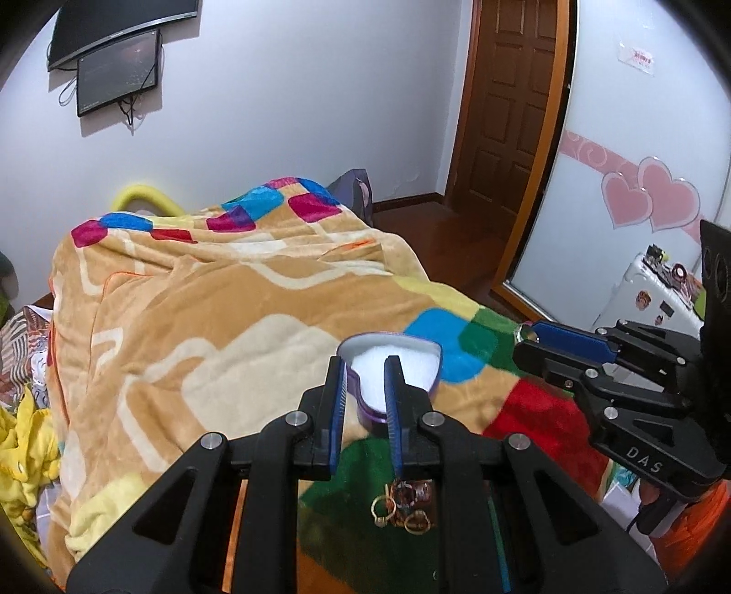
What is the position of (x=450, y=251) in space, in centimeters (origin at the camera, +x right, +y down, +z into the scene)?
(50.4, -25.7, 161.5)

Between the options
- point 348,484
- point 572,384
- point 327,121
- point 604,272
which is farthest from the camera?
point 327,121

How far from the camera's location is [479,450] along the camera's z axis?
2.59 inches

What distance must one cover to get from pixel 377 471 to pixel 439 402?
0.089 metres

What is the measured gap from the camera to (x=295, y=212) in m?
0.664

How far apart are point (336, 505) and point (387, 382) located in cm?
14.1

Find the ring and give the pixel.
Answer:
[528,336]

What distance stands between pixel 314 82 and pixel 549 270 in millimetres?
1440

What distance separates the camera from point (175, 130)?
87.0 cm

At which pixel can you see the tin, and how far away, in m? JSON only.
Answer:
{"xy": [411, 361], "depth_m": 0.264}

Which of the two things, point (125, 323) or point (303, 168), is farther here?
point (303, 168)

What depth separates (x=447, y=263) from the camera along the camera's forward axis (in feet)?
4.945

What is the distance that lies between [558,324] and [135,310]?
487 mm

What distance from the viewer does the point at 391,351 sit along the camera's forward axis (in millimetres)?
276

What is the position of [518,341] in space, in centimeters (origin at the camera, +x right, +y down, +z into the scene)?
(8.7, 2.7, 14.2)

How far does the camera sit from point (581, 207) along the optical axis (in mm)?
805

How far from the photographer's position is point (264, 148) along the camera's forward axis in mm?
1201

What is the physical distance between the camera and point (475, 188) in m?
1.841

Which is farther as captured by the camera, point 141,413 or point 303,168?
point 303,168
